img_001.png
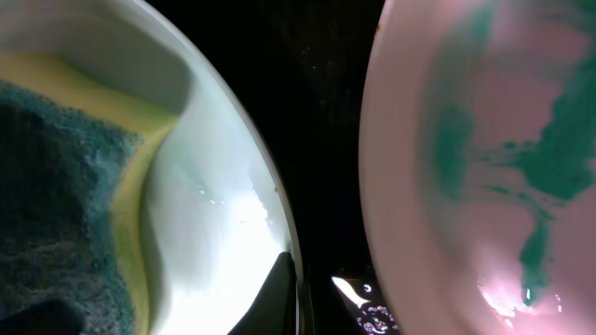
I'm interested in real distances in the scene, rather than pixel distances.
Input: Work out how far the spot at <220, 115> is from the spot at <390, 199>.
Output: 5.6 centimeters.
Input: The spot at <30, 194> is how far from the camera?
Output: 8.7 centimeters.
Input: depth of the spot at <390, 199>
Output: 7.7 centimeters.
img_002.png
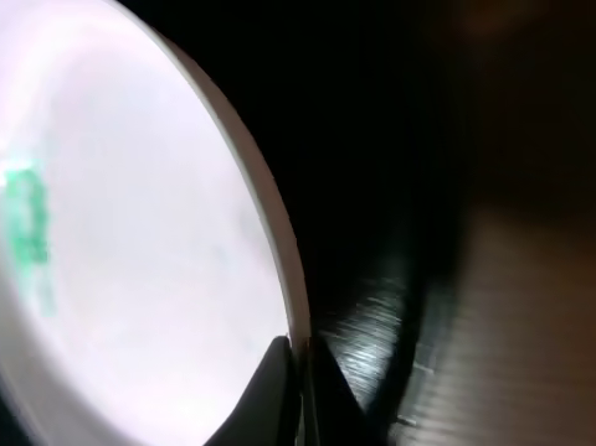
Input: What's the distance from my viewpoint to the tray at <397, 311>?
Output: 14.6 centimeters.
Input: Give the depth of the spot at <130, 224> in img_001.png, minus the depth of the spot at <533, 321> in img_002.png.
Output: -2.2 centimeters.
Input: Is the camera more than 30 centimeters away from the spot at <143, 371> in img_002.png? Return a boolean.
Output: False
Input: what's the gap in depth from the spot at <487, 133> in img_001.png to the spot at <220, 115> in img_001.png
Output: 2.2 centimeters.
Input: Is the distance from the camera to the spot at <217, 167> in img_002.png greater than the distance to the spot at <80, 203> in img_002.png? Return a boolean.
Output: False
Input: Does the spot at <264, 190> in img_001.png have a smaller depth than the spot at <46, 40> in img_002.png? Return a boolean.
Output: True
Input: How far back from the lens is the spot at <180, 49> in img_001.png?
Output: 9.3 centimeters.
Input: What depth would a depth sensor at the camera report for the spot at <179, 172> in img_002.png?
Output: 12.2 centimeters.
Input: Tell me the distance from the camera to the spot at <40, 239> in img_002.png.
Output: 15.8 centimeters.
